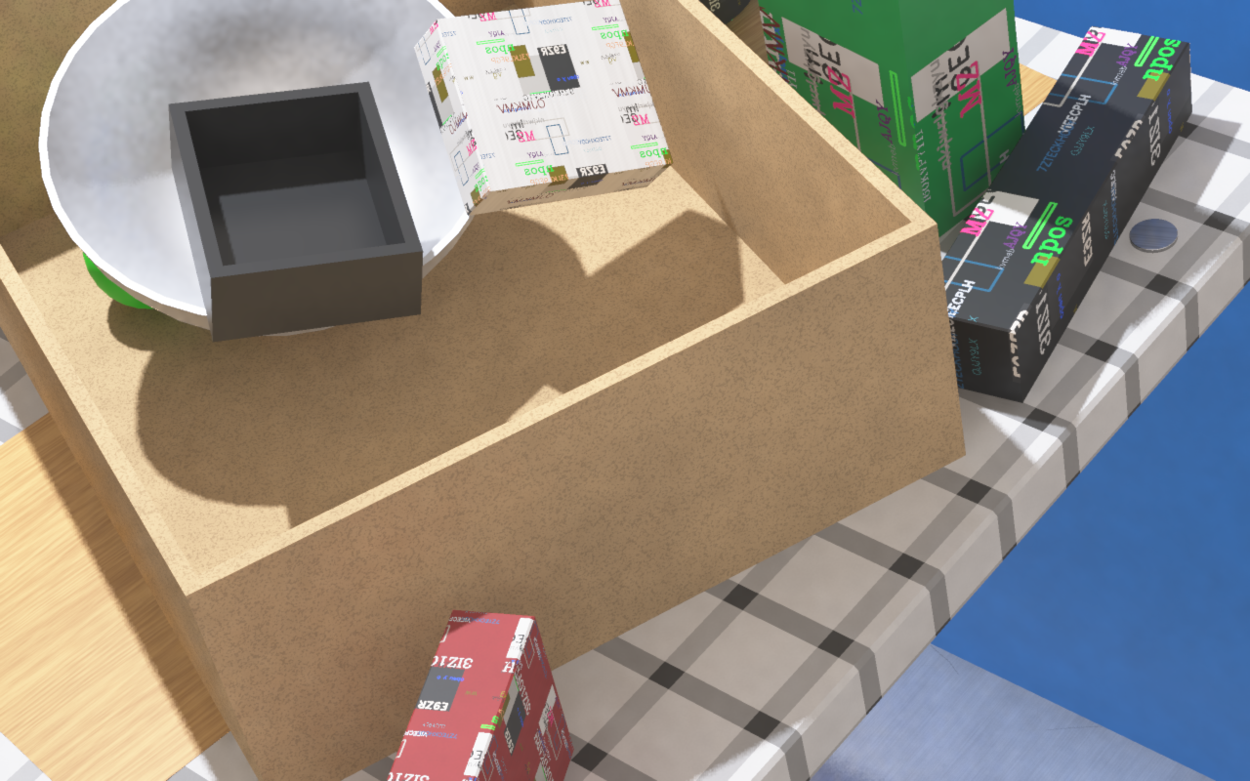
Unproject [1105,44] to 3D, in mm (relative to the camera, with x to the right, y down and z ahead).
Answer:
(208, -149, 1182)

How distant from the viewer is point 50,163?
112.8cm

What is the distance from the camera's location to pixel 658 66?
3.883ft

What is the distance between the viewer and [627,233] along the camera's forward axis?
1203 mm

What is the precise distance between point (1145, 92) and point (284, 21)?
0.374 m

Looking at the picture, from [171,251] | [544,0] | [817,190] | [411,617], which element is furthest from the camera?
[544,0]

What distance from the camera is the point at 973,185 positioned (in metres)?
1.169

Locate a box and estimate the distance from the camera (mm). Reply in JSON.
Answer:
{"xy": [542, 104], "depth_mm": 1117}

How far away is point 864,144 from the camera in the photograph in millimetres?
1159

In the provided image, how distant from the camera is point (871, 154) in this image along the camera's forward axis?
1160mm

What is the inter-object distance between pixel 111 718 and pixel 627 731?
204mm

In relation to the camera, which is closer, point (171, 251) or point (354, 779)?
point (354, 779)

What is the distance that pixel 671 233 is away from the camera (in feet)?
3.930

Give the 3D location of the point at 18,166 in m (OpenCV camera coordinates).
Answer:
(-0.280, -0.103, 1.264)

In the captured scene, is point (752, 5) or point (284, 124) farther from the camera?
point (752, 5)

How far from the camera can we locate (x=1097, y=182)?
111.8 cm

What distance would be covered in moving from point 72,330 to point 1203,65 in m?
0.692

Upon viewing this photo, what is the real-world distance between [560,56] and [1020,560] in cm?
97.7
